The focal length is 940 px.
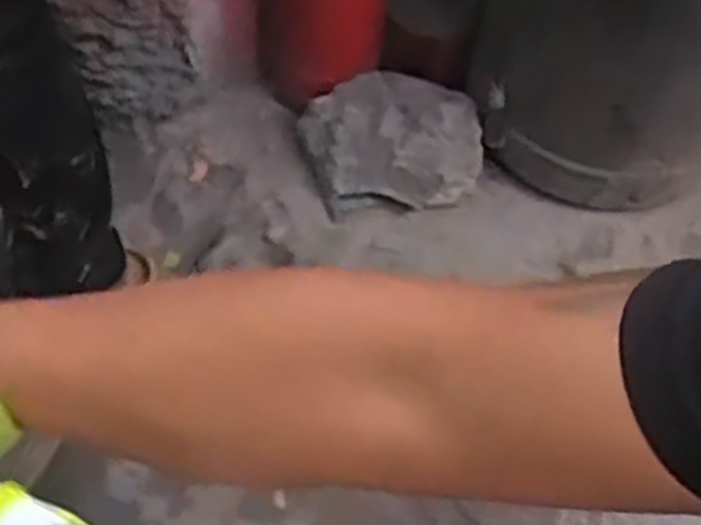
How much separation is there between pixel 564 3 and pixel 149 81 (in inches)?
17.92

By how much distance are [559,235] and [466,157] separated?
0.131 metres

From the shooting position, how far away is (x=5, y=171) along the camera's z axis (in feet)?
2.447

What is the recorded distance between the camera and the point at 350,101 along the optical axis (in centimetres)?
96.8

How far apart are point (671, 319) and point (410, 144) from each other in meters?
0.659

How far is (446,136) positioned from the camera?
0.941m

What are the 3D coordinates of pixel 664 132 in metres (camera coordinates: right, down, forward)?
(0.291, -0.120, 0.878)

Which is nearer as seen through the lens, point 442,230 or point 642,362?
point 642,362

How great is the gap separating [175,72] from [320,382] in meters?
0.715

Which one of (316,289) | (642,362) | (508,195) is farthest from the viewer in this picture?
(508,195)

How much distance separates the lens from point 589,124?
885mm

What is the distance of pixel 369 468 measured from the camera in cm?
36.3

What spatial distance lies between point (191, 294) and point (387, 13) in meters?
0.646

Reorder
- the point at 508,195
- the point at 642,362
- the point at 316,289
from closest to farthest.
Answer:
the point at 642,362
the point at 316,289
the point at 508,195

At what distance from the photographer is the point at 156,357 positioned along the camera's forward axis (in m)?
0.369

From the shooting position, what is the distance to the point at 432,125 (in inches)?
37.25

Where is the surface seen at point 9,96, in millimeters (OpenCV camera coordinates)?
(-255, -124, 695)

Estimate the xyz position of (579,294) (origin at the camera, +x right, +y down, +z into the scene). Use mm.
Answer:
(79, 11, 325)

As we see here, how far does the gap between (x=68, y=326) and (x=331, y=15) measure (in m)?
0.663

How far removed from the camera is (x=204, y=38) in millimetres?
1011

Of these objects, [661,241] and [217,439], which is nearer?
[217,439]

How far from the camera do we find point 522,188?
3.215ft
